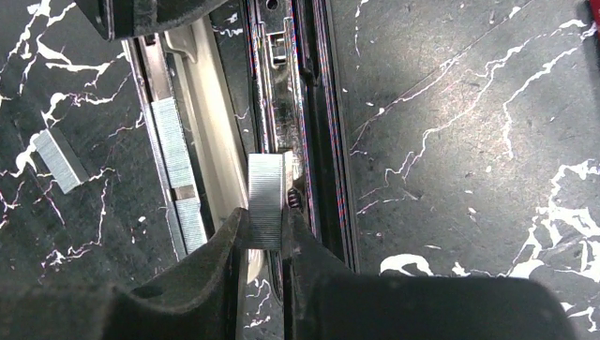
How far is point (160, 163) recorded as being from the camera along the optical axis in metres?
0.16

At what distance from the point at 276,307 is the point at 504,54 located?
0.478 ft

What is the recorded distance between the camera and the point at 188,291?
0.07m

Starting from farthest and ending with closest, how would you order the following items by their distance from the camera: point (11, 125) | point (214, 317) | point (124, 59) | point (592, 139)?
point (11, 125) > point (124, 59) > point (592, 139) > point (214, 317)

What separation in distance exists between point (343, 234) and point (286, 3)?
0.313 feet

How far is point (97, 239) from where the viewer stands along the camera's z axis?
21.0cm

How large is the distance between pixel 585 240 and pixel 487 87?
70 mm

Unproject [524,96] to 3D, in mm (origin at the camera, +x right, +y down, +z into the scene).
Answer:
(84, -28, 154)

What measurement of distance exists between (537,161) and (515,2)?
60 mm

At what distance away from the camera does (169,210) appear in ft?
0.53

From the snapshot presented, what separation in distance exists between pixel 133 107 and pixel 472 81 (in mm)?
150

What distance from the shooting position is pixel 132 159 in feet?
0.65

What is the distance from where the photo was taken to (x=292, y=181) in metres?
0.17

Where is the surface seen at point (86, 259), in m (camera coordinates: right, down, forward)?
(-0.115, 0.048, 0.214)

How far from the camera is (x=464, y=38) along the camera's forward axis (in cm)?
15.5

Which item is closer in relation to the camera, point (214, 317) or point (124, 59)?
point (214, 317)

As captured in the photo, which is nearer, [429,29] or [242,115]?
[429,29]

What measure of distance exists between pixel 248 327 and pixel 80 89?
14.4 centimetres

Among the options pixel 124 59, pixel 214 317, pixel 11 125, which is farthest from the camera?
pixel 11 125

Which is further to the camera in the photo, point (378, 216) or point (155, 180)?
point (155, 180)

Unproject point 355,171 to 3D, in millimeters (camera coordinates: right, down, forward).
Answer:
(23, 1, 173)

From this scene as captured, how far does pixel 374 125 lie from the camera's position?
0.17m

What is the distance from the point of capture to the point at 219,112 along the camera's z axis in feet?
0.58
